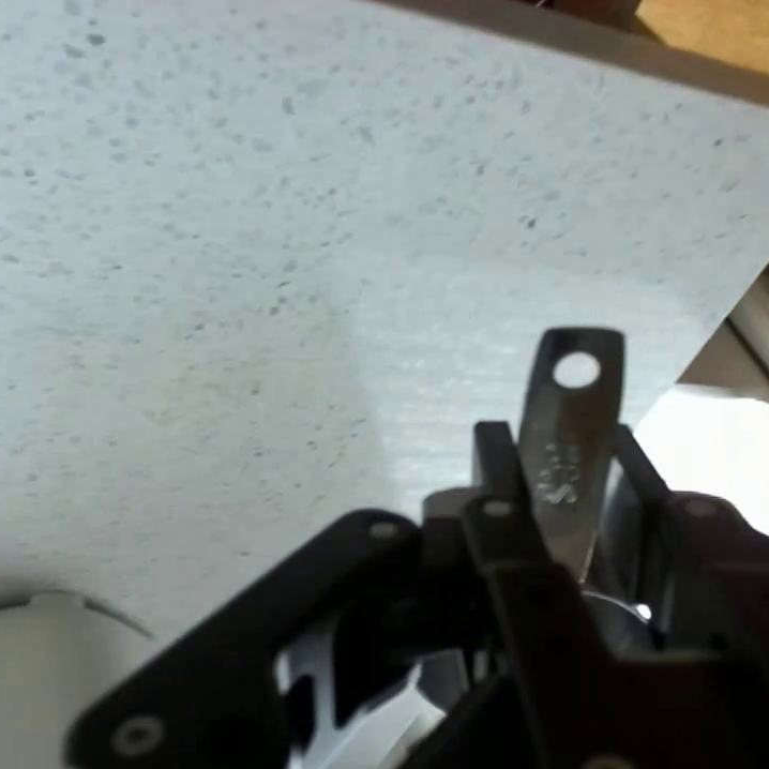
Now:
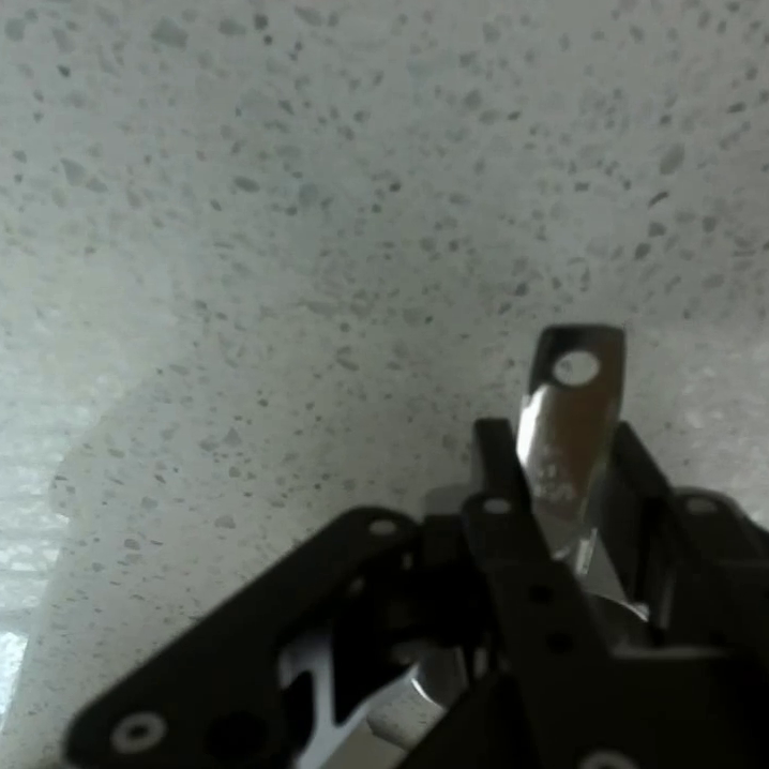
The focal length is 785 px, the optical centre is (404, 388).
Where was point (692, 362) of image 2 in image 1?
[306, 369]
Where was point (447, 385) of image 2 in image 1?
[148, 378]
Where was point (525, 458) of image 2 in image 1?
moved
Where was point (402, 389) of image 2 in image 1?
[117, 380]
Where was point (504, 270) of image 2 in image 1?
[189, 316]
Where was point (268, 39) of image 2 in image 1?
[37, 182]
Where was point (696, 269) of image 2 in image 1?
[307, 321]
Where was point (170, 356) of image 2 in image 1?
out of view
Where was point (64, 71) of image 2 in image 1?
out of view
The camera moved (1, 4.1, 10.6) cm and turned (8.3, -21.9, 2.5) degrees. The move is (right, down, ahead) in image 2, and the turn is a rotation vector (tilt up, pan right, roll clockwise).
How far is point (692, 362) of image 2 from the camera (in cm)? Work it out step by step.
In image 1: (306, 369)
Lens distortion: small
Corrected for the turn = (306, 369) rotated by (-8.3, 21.9, -2.5) degrees = (614, 483)
Parallax in y = 483 − 362 = 121 px
Pixels from centre = 483 − 388 = 95 px
Depth = (focal length × move down − pixels from centre × move ahead) / parallax = (785 × 4.1 − 95 × 10.6) / 121 = (3218.5 − 1007) / 121 = 2211.5 / 121 = 18.3 cm
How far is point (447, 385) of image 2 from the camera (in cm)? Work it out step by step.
In image 1: (148, 378)
Lens distortion: small
Corrected for the turn = (148, 378) rotated by (-8.3, 21.9, -2.5) degrees = (458, 496)
Parallax in y = 496 − 385 = 111 px
Pixels from centre = 496 − 388 = 108 px
Depth = (focal length × move down − pixels from centre × move ahead) / parallax = (785 × 4.1 − 108 × 10.6) / 111 = (3218.5 − 1144.8) / 111 = 2073.7 / 111 = 18.7 cm
